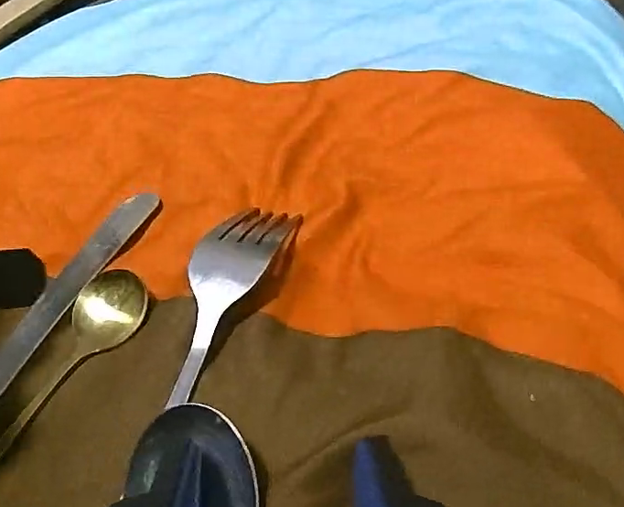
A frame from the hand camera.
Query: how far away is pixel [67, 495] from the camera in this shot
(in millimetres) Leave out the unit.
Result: 128
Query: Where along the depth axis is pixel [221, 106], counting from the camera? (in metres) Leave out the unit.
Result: 0.270
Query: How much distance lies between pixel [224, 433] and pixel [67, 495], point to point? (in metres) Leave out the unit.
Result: 0.048
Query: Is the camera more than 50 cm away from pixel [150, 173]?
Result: no
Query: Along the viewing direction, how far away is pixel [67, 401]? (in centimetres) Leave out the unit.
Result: 15.2
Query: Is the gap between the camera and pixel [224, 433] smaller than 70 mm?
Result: no
